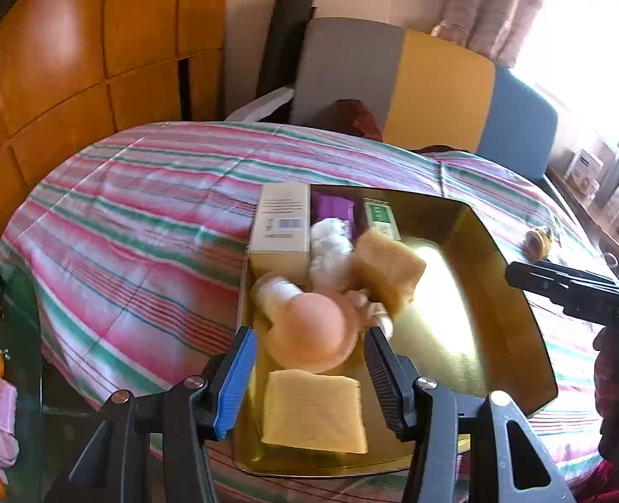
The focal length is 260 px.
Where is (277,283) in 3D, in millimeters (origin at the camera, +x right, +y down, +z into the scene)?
(-27, 27, 221)

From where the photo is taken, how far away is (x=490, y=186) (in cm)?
45.9

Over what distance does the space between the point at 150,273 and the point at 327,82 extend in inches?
37.88

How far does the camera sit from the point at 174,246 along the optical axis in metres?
0.285

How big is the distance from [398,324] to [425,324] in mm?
32

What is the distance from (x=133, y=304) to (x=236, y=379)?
21.1 cm

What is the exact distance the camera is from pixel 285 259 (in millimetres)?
225

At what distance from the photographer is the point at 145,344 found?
0.647 ft

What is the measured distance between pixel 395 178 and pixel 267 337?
362 millimetres

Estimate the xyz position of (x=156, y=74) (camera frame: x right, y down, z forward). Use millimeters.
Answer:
(-598, -708, 719)

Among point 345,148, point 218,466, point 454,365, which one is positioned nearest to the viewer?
point 218,466

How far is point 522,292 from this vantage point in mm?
211

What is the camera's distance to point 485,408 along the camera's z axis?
0.058 metres

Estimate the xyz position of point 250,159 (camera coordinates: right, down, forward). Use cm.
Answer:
(-10.5, -16.2, 43.3)

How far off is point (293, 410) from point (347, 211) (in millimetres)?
211

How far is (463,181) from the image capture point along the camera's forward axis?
0.472m

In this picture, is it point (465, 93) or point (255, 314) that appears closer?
point (255, 314)

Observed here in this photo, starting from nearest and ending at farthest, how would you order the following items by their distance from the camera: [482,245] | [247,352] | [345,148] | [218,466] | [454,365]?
[247,352], [218,466], [454,365], [482,245], [345,148]

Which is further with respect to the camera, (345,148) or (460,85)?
(460,85)

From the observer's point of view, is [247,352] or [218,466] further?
[218,466]

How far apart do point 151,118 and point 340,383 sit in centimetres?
112.0

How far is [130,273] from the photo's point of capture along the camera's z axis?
9.86 inches

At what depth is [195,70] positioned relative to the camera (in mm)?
900
